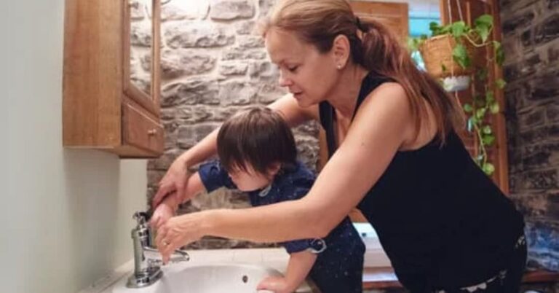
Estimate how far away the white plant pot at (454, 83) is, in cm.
203.1
